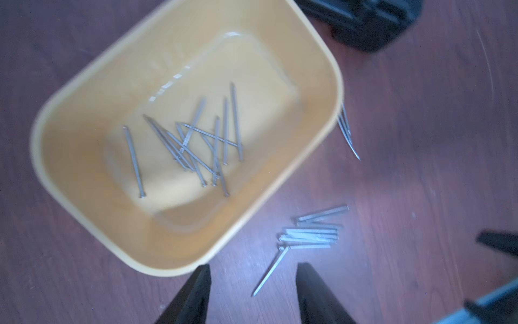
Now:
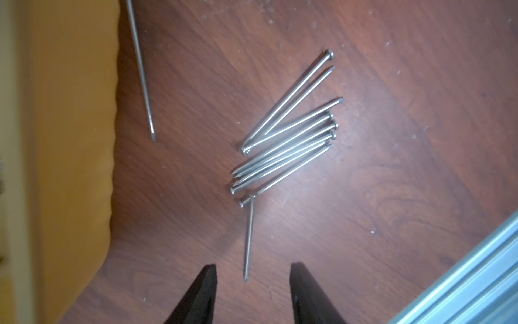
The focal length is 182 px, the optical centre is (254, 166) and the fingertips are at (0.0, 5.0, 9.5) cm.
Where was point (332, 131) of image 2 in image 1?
[335, 239]
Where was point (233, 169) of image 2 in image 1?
[286, 228]
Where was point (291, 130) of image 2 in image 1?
[319, 227]
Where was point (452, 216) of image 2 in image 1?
out of view
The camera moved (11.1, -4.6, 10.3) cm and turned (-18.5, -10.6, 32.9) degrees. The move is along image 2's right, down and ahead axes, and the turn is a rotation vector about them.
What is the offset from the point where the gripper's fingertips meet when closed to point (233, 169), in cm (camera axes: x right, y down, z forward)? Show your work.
Match in image 1: (286, 228)
Lens distortion: small
Corrected for the turn = (286, 228) rotated by (18.5, 10.6, -32.9) degrees = (332, 135)
Shift in x = 332 - 233 = 99 px
Pixels from centre = 332 - 254 = 78 px
Depth = (focal length · move right - pixels from centre · move ahead) / shift = (182 · 11.1 - 78 · 10.3) / 99 = (2020.2 - 803.4) / 99 = 1216.8 / 99 = 12.3 cm
Right of the camera = (x - centre x) · depth / focal length = (233 - 254) · 12.3 / 182 = -1.4 cm
Down from the camera = (y - centre y) · depth / focal length = (169 - 166) · 12.3 / 182 = 0.2 cm
From the fingertips = (right, down, depth) - fingertips = (-1.4, 0.2, 12.3) - (0.0, 5.0, 9.5) = (-1.4, -4.8, 2.8) cm
Would the fingertips close on that exact spot? no
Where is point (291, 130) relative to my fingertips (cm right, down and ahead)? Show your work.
Match in image 1: (319, 227)
Lens distortion: small
Corrected for the turn = (319, 227) rotated by (18.5, 10.6, -32.9) degrees = (365, 114)
Shift in x = 365 - 291 = 74 px
Pixels from centre = 365 - 254 = 111 px
Depth = (focal length · move right - pixels from centre · move ahead) / shift = (182 · 11.1 - 111 · 10.3) / 74 = (2020.2 - 1143.3) / 74 = 876.9 / 74 = 11.8 cm
Right of the camera ≈ 2.4 cm
Down from the camera ≈ -2.2 cm
From the fingertips = (right, down, depth) - fingertips = (2.4, -2.2, 11.8) - (0.0, 5.0, 9.5) = (2.4, -7.2, 2.3) cm
Would the fingertips close on that exact spot? no
